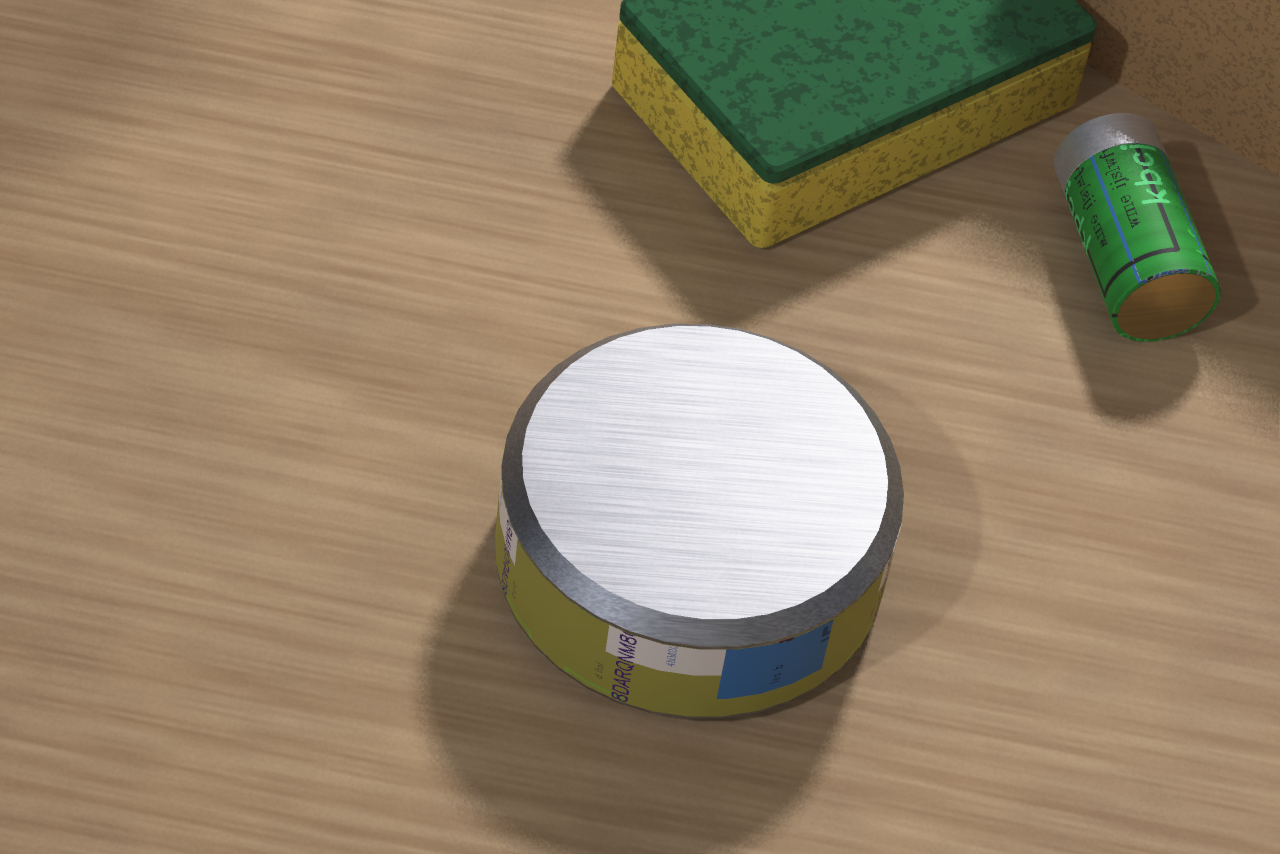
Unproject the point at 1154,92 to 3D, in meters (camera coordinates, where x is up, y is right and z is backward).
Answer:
(0.084, 0.129, -0.767)

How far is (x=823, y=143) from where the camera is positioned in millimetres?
710

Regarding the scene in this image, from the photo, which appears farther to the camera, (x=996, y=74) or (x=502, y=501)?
(x=996, y=74)

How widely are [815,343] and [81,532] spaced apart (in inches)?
6.85

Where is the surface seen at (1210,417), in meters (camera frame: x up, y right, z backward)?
(0.002, 0.132, -0.708)

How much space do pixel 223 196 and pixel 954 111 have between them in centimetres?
17.5

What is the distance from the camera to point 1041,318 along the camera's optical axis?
0.72m

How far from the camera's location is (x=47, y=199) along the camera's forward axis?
71.8cm

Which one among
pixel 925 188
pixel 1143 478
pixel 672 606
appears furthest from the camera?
pixel 925 188

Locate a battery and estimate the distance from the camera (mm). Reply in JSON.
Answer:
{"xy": [1136, 227], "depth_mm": 709}

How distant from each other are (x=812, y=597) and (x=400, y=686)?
3.53 inches

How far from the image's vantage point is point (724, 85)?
0.72 metres

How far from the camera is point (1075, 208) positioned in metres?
0.73

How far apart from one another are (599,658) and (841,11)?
190 mm

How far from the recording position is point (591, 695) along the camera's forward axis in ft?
2.12

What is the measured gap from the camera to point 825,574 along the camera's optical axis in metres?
0.63

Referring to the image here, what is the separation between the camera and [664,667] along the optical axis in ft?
2.06

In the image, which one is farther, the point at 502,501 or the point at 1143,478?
the point at 1143,478
